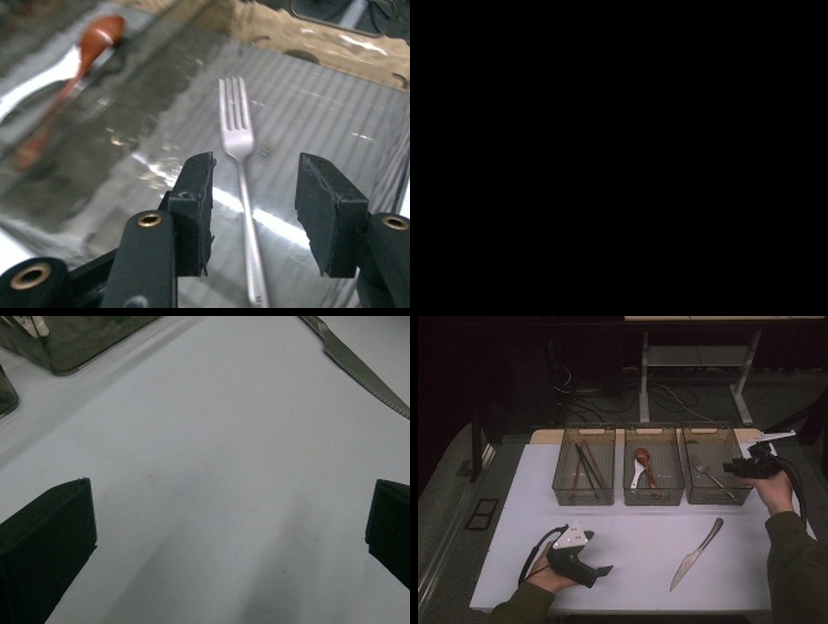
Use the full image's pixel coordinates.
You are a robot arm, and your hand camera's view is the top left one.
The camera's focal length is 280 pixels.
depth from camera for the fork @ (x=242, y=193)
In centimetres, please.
Depth: 19.5 centimetres.

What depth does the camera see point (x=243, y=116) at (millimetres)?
I'd say 227 millimetres.

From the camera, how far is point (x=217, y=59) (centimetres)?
It's about 25.7 centimetres away.

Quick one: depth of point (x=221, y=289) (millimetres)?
Close to 167 millimetres.

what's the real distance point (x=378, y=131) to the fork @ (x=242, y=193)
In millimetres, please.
Looks like 121 millimetres.

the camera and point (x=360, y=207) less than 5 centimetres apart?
no

